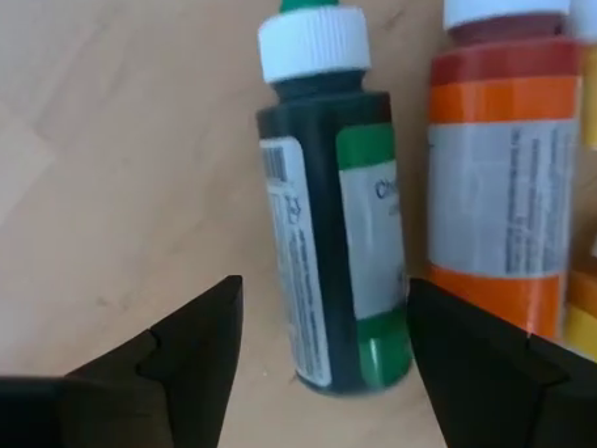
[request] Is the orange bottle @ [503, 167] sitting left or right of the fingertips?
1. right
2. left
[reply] 1
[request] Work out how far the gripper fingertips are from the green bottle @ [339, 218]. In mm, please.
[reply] 23mm
